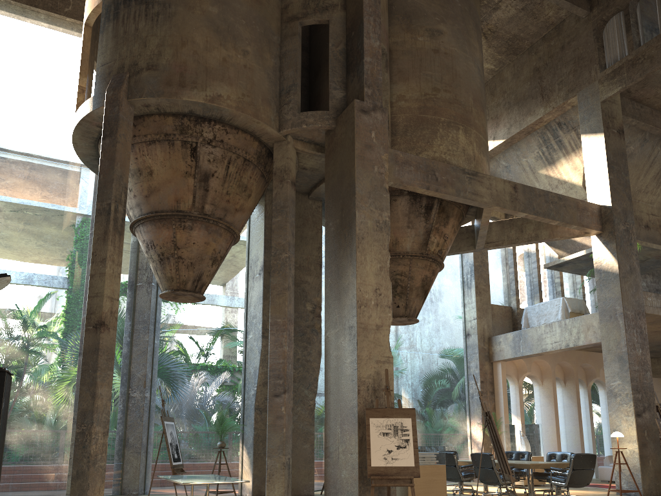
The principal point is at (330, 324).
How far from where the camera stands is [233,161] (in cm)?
984

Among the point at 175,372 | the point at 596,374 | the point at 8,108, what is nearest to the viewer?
the point at 596,374

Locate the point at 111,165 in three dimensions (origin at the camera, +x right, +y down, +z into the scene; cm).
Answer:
(-332, -242, 859)

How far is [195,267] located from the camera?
10.00 metres

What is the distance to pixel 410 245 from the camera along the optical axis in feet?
38.5

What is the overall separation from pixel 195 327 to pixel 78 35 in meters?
24.6

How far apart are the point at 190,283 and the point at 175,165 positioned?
2.02 metres

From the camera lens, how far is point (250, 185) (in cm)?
1033

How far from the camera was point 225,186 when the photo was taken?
9.88 meters

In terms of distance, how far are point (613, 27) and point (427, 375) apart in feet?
147

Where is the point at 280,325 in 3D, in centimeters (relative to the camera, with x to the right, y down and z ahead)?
(-83, 2, 944)

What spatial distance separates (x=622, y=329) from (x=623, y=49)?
6.56m

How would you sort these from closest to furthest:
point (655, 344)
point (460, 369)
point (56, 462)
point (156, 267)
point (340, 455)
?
point (340, 455)
point (156, 267)
point (655, 344)
point (56, 462)
point (460, 369)

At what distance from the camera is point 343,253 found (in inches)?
353

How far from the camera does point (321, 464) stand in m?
43.1

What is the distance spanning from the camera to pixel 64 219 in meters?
45.1

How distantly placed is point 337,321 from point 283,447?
2.18 m

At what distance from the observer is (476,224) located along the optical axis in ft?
43.6

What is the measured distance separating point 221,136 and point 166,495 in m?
7.19

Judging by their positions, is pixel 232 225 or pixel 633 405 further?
pixel 633 405

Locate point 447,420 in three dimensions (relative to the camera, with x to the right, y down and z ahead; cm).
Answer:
(1140, 934, 5522)

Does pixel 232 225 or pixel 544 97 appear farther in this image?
pixel 544 97

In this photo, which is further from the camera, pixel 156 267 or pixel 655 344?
pixel 655 344
